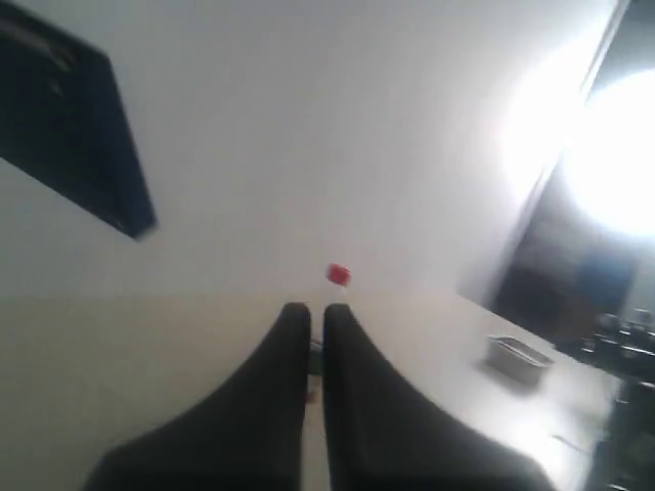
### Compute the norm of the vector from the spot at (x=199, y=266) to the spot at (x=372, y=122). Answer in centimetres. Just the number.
48.1

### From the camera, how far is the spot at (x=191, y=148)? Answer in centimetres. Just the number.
83.0

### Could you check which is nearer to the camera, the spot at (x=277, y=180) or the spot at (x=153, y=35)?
spot at (x=153, y=35)

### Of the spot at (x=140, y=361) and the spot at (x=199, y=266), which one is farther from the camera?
spot at (x=199, y=266)

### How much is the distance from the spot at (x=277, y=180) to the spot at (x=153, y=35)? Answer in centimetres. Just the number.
36.5

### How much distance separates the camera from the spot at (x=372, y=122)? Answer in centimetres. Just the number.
110.5

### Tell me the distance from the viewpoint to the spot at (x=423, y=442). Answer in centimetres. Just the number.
6.0

